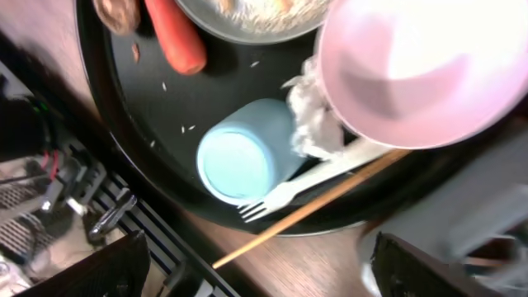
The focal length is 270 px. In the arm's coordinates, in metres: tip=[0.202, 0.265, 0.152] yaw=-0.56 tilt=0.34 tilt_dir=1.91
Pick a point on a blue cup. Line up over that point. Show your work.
Blue cup: at (239, 161)
Going straight down, the gripper lands at: (303, 160)
Offset right in the picture ≈ -0.034 m
Offset up in the picture ≈ 0.011 m
Picture right, in the arm's axes = (cos(yaw), sin(yaw)) = (cos(-0.56), sin(-0.56)) = (0.847, -0.531)
Picture up, in the arm's axes = (-sin(yaw), cos(yaw)) = (0.531, 0.847)
Move = offset right × picture right + offset up × picture up = -0.034 × (0.847, -0.531) + 0.011 × (0.531, 0.847) = (-0.023, 0.027) m
Target = tip + move = (0.202, 0.265) + (-0.023, 0.027) = (0.179, 0.292) m
Length of the move = √((-0.023)² + 0.027²) = 0.035 m
Lined up already (within 0.02 m)? 0.035 ≥ 0.02, so no
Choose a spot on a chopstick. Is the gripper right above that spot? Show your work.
Chopstick: at (321, 205)
Going straight down, the gripper lands at: (303, 160)
Offset right in the picture ≈ 0.014 m
Offset up in the picture ≈ -0.050 m
Picture right, in the arm's axes = (cos(yaw), sin(yaw)) = (cos(-0.56), sin(-0.56)) = (0.847, -0.531)
Picture up, in the arm's axes = (-sin(yaw), cos(yaw)) = (0.531, 0.847)
Move = offset right × picture right + offset up × picture up = 0.014 × (0.847, -0.531) + (-0.050) × (0.531, 0.847) = (-0.015, -0.050) m
Target = tip + move = (0.202, 0.265) + (-0.015, -0.050) = (0.187, 0.215) m
Length of the move = √((-0.015)² + (-0.050)²) = 0.052 m
Lined up (within 0.02 m)? 0.052 ≥ 0.02, so no
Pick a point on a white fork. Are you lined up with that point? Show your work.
White fork: at (325, 171)
Going straight down, the gripper lands at: (303, 160)
Offset right in the picture ≈ 0.016 m
Offset up in the picture ≈ -0.015 m
Picture right, in the arm's axes = (cos(yaw), sin(yaw)) = (cos(-0.56), sin(-0.56)) = (0.847, -0.531)
Picture up, in the arm's axes = (-sin(yaw), cos(yaw)) = (0.531, 0.847)
Move = offset right × picture right + offset up × picture up = 0.016 × (0.847, -0.531) + (-0.015) × (0.531, 0.847) = (0.006, -0.021) m
Target = tip + move = (0.202, 0.265) + (0.006, -0.021) = (0.208, 0.244) m
Length of the move = √(0.006² + (-0.021)²) = 0.022 m
Lined up (within 0.02 m)? 0.022 ≥ 0.02, so no
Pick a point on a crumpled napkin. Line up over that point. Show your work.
Crumpled napkin: at (318, 124)
Going straight down, the gripper lands at: (303, 160)
Offset right in the picture ≈ 0.011 m
Offset up in the picture ≈ 0.032 m
Picture right, in the arm's axes = (cos(yaw), sin(yaw)) = (cos(-0.56), sin(-0.56)) = (0.847, -0.531)
Picture up, in the arm's axes = (-sin(yaw), cos(yaw)) = (0.531, 0.847)
Move = offset right × picture right + offset up × picture up = 0.011 × (0.847, -0.531) + 0.032 × (0.531, 0.847) = (0.026, 0.021) m
Target = tip + move = (0.202, 0.265) + (0.026, 0.021) = (0.228, 0.286) m
Length of the move = √(0.026² + 0.021²) = 0.033 m
Lined up already (within 0.02 m)? 0.033 ≥ 0.02, so no
